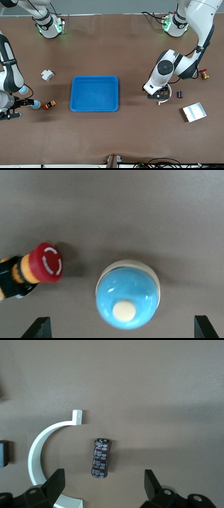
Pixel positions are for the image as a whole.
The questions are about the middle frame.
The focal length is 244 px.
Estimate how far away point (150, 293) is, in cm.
21.8
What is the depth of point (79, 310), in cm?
25.9
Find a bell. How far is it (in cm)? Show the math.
Pixel: (127, 294)
Edges: (127, 260), (127, 329)
Span in pixels = 329 - 260 = 69 px
Physical span ~ 6.4 cm
Distance = focal length * physical span / span in pixels = 244 * 6.4 / 69 = 22.6 cm
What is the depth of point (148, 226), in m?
0.235
